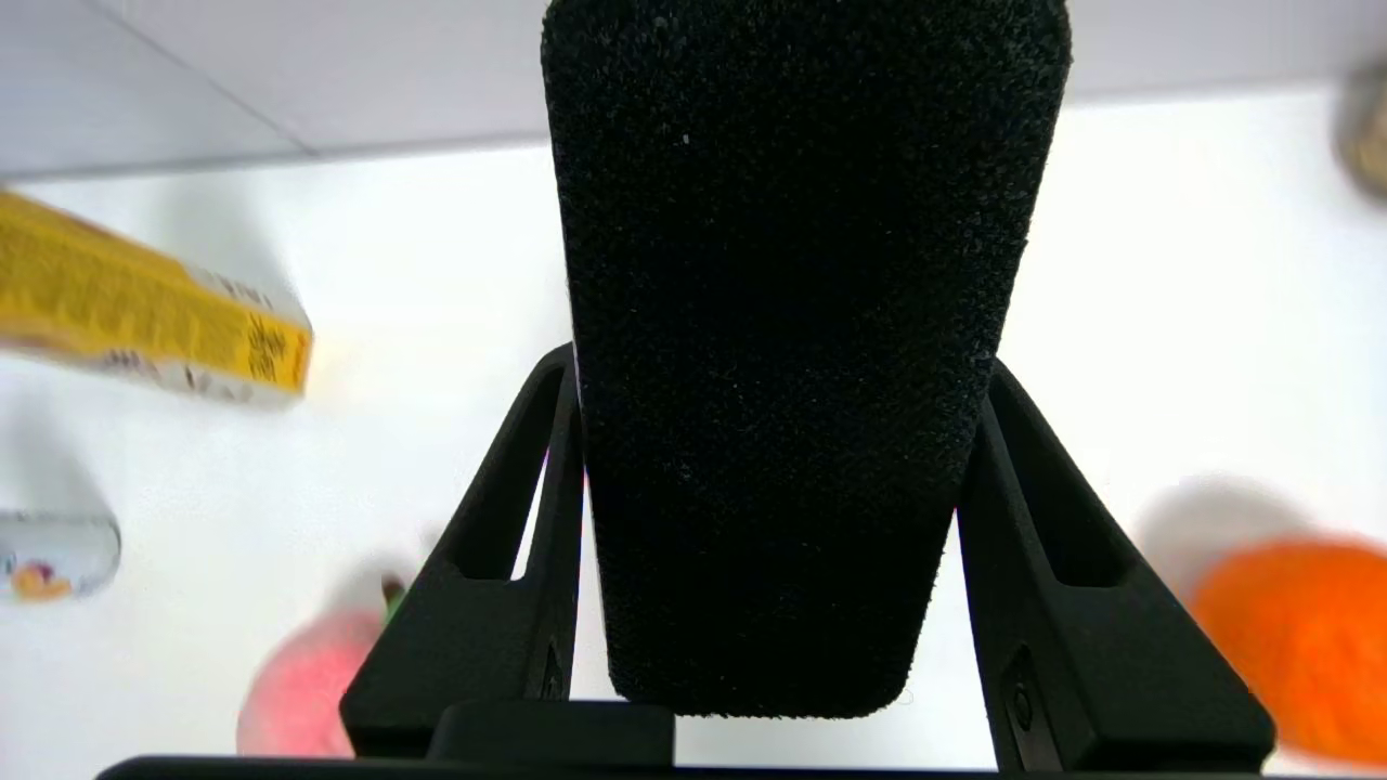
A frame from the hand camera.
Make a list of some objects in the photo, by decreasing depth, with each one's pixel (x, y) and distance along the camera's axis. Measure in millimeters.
- yellow box: [73, 289]; 294 mm
- orange fruit: [1303, 622]; 217 mm

